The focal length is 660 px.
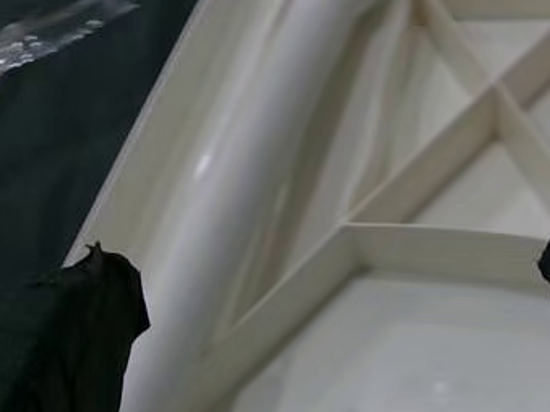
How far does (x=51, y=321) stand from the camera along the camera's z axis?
74mm

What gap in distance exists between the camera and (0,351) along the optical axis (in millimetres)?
69

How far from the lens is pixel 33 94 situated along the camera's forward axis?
1.385 ft

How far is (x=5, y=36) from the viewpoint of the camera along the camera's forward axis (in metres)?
0.47

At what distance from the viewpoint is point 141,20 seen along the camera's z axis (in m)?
0.41

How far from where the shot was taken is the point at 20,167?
388mm

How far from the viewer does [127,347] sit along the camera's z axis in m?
0.10

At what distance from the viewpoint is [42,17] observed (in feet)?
1.53
